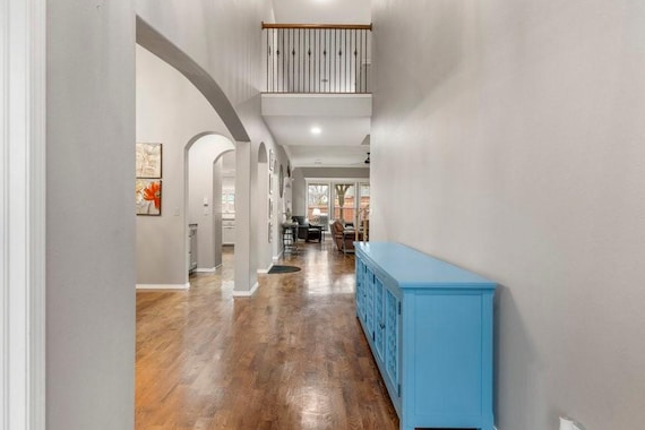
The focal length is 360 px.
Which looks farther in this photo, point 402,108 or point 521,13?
point 402,108

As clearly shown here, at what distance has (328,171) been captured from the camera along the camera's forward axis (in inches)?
555

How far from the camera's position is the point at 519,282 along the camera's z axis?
5.78 feet

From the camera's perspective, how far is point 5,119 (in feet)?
3.78

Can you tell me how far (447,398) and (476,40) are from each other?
203 centimetres

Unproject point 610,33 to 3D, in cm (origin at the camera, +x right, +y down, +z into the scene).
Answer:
(97, -61, 123)

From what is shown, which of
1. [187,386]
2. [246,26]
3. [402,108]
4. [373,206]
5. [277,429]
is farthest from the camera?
[373,206]

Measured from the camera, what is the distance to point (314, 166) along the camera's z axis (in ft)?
46.1

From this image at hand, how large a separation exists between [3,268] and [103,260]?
0.44 metres

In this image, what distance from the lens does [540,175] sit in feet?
5.20

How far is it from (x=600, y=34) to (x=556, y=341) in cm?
117

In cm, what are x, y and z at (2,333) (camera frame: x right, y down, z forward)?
(-105, 39, 116)

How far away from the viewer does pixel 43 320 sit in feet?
4.02

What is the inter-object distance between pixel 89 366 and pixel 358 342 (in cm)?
245

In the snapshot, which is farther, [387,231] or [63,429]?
[387,231]

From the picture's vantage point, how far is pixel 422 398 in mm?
1956

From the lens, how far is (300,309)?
4.57 m

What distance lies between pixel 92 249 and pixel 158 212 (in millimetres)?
4426

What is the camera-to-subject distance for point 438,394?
1.95m

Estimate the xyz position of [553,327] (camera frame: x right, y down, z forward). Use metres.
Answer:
(0.96, 0.47, 1.52)

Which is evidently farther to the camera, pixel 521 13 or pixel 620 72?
pixel 521 13

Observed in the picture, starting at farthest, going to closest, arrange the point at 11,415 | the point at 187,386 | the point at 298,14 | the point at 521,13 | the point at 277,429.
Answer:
the point at 298,14, the point at 187,386, the point at 277,429, the point at 521,13, the point at 11,415

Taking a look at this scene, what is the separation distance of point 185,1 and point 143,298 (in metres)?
4.09
